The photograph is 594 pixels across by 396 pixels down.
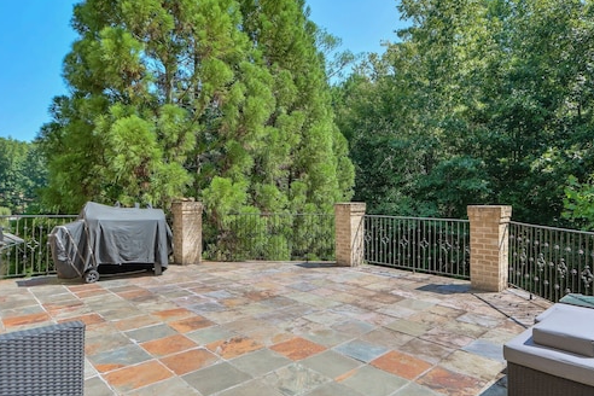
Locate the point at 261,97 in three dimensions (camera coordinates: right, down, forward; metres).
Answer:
(-0.87, -2.50, 9.30)

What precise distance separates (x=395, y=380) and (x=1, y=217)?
6.54 metres

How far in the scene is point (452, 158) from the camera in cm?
1127

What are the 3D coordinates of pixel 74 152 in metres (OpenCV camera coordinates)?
(-4.69, -0.95, 8.08)

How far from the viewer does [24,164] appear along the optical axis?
33.6m

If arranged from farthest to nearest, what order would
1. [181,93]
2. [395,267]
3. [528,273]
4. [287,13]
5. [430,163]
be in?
[430,163] → [287,13] → [181,93] → [395,267] → [528,273]

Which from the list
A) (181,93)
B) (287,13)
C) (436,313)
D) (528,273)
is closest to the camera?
(436,313)

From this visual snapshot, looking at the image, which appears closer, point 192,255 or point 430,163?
point 192,255

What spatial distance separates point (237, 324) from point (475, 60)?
1150 cm

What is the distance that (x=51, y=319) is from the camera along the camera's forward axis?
3.99 metres

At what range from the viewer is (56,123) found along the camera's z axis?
8872 mm

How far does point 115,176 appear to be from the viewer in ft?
25.3

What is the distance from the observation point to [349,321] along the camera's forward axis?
12.6 ft

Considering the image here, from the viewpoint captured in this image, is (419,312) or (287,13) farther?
(287,13)

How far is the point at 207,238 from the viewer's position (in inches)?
350

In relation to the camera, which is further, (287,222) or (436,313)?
(287,222)

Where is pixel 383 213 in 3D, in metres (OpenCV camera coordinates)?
(3.13, 0.55, 13.23)

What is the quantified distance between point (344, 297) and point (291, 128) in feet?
21.9

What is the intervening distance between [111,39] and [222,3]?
8.86 ft

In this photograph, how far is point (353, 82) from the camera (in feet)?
58.6

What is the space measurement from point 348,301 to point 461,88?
31.2 feet

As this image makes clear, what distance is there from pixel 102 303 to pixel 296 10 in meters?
9.63

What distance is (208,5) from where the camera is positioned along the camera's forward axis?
8380mm
